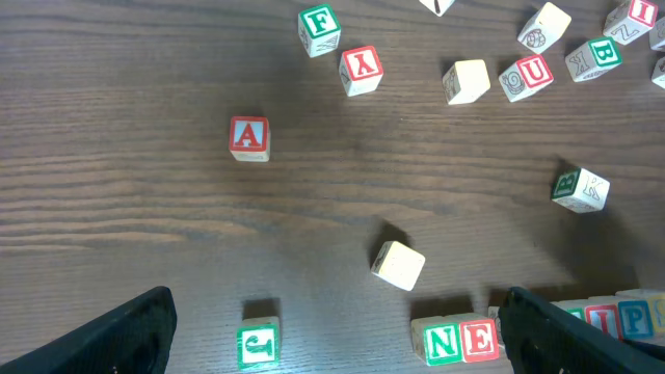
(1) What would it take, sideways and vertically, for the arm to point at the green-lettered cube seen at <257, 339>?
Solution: 2.2 in left, 5.4 in down.
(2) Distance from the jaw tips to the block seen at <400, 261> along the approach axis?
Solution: 5.7 in.
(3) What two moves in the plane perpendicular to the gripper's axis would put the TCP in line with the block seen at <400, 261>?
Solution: 2.1 in right, 3.9 in down.
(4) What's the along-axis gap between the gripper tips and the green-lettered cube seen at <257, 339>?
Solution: 4.0 in.
